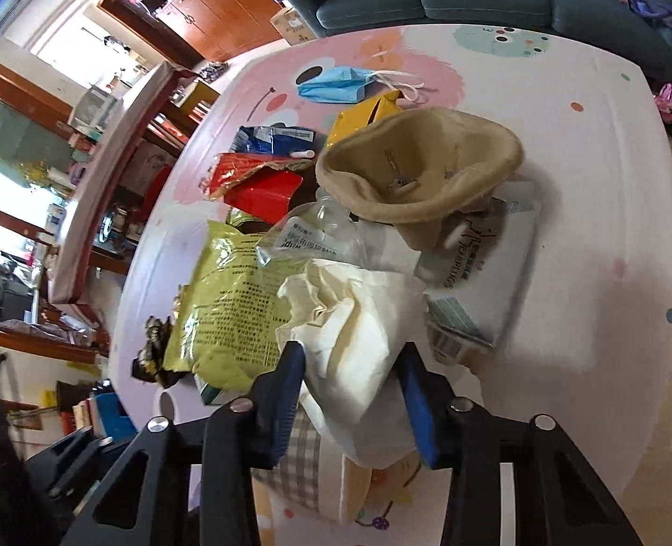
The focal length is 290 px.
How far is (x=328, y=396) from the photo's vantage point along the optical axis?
10.9 cm

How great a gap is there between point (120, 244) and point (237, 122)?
152.0 cm

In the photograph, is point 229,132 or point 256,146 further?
point 229,132

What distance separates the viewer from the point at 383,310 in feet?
0.348

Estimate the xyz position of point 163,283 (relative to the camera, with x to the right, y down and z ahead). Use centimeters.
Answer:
(-23.4, 1.4, 34.0)

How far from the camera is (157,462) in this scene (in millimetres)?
51

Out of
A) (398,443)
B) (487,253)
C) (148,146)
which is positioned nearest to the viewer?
(398,443)

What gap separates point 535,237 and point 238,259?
21.8 centimetres

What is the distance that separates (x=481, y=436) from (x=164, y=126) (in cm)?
230.1

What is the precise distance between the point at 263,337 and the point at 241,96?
42.8cm

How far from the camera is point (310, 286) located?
0.458ft

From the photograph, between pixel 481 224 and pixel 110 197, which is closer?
pixel 481 224

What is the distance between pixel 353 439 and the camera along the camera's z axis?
10.3 centimetres

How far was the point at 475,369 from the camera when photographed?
156 mm

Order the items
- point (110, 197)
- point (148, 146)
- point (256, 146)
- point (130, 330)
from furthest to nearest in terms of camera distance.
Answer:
point (148, 146) → point (110, 197) → point (130, 330) → point (256, 146)

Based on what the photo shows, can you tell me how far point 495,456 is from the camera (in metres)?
0.052

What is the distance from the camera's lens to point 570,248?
145mm

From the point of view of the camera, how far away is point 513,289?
0.516 feet

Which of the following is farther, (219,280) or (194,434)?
(219,280)

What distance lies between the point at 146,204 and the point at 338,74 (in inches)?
67.59

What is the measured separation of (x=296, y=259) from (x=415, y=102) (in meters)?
0.193

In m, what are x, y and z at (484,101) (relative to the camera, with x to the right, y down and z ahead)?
(0.134, -0.159, 0.204)

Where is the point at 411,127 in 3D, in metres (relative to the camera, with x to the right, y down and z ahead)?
(0.049, -0.096, 0.168)
